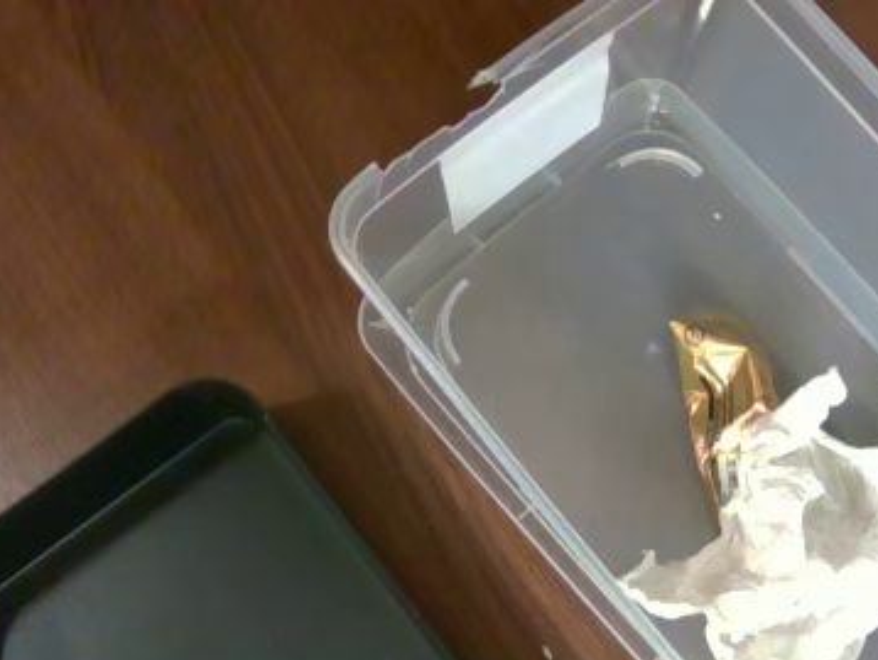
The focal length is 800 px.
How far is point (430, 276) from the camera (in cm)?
35.3
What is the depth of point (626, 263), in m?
0.368
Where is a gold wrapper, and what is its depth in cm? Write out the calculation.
Location: (724, 371)
Edges: (687, 415), (775, 396)
Apparent size = sqrt((775 - 687)**2 + (415 - 396)**2) = 90 px
Real size ~ 4.0 cm
Distance = focal length * real size / apparent size = 800 * 4.0 / 90 = 35.6 cm
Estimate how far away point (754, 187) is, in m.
0.372
